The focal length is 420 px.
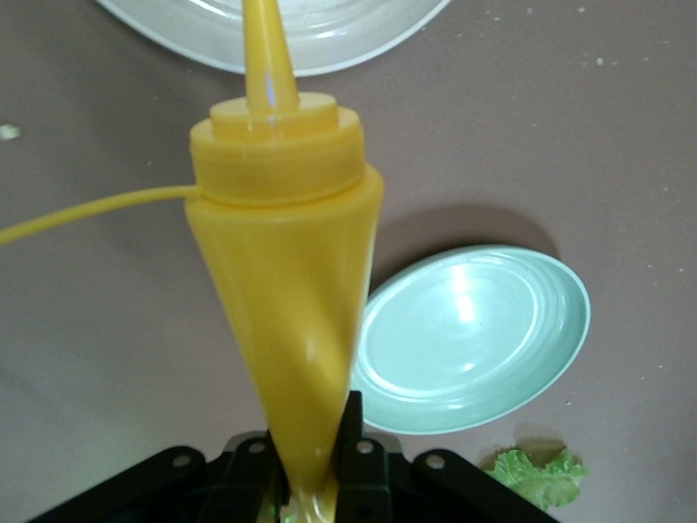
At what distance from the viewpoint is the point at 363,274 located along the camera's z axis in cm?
17.1

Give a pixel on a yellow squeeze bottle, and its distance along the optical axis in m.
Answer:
(286, 283), 0.114 m

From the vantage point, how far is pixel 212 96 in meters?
0.212

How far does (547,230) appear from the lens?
29.3cm

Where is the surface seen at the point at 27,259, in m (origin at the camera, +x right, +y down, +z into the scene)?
(-0.191, -0.002, 0.246)

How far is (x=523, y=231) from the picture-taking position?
0.290m

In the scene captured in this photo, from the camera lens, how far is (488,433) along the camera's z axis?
0.438m

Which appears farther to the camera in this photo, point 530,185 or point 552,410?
point 552,410

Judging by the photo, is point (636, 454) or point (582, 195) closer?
point (582, 195)

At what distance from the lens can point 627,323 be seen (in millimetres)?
368

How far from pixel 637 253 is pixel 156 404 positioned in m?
0.395

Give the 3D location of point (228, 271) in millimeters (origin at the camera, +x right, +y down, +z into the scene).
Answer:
(-33, 2, 114)

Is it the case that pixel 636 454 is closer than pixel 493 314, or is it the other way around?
pixel 493 314

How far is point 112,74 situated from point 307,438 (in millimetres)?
191

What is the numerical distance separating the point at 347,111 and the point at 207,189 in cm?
12.0

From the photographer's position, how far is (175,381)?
32.3 cm

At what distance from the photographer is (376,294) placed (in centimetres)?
27.5

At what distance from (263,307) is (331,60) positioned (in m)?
0.147
